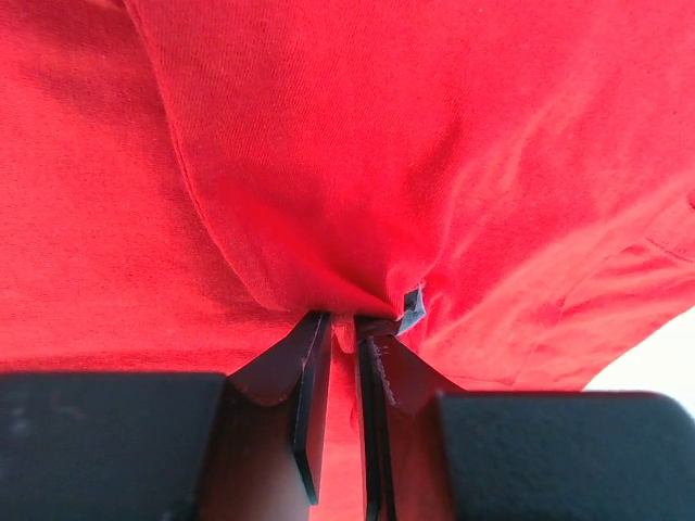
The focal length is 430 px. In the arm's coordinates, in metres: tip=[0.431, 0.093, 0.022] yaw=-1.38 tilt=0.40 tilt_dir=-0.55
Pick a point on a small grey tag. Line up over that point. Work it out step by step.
Small grey tag: pixel (412, 307)
Where the gripper would land: (341, 311)
Gap right in the picture ≈ 0.025 m
Gap up in the picture ≈ -0.001 m
Picture right, in the arm's axes = (cos(yaw), sin(yaw)) = (cos(-1.38), sin(-1.38)) = (0.190, -0.982)
Picture up, in the arm's axes = (-sin(yaw), cos(yaw)) = (0.982, 0.190)
Move = gap right × picture right + gap up × picture up = 0.025 × (0.190, -0.982) + (-0.001) × (0.982, 0.190) = (0.004, -0.025) m
Goal = tip + move = (0.431, 0.093) + (0.004, -0.025) = (0.435, 0.068) m
Length of the move = √(0.004² + (-0.025)²) = 0.025 m
Lined up before moving (within 0.02 m)? 0.025 ≥ 0.02, so no
